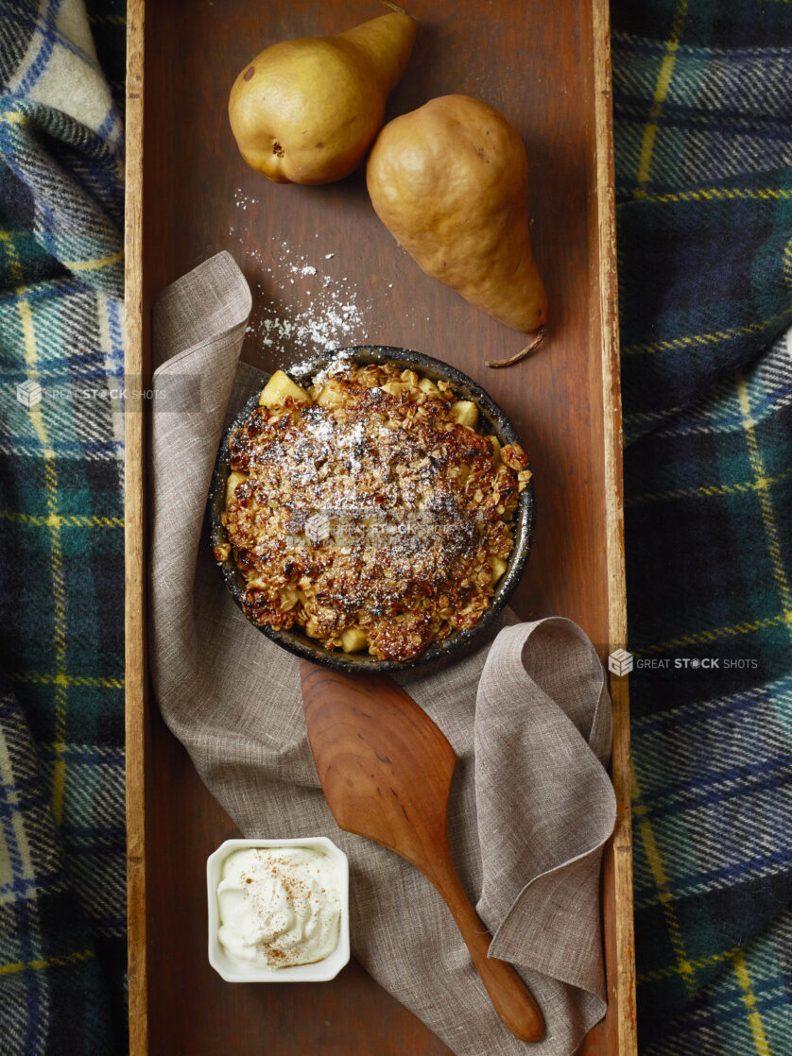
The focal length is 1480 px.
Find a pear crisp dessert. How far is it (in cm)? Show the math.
Location: (369, 508)
Edges: (232, 438), (500, 575)
Size in the image = √((500 − 232)² + (575 − 438)²) = 301 px
Actual size ≈ 13.5 cm
Depth = focal length × actual size ÷ size in the image = 1480 × 13.5 ÷ 301 = 66.4 cm
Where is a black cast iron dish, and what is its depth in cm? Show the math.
Location: (521, 522)
Edges: (352, 672), (413, 351)
Size in the image = √((413 − 352)² + (672 − 351)²) = 327 px
Actual size ≈ 14.9 cm
Depth = focal length × actual size ÷ size in the image = 1480 × 14.9 ÷ 327 = 67.4 cm
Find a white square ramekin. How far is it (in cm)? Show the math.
Location: (296, 969)
Edges: (250, 840), (299, 981)
Size in the image = √((299 − 250)² + (981 − 840)²) = 149 px
Actual size ≈ 6.7 cm
Depth = focal length × actual size ÷ size in the image = 1480 × 6.7 ÷ 149 = 66.6 cm
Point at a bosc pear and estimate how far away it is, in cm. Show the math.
Location: (461, 205)
Edges: (415, 110), (527, 332)
Size in the image = √((527 − 415)² + (332 − 110)²) = 249 px
Actual size ≈ 11.3 cm
Depth = focal length × actual size ÷ size in the image = 1480 × 11.3 ÷ 249 = 67.2 cm
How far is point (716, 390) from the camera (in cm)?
77.0
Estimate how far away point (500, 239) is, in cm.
67.7
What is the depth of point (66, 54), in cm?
73.1
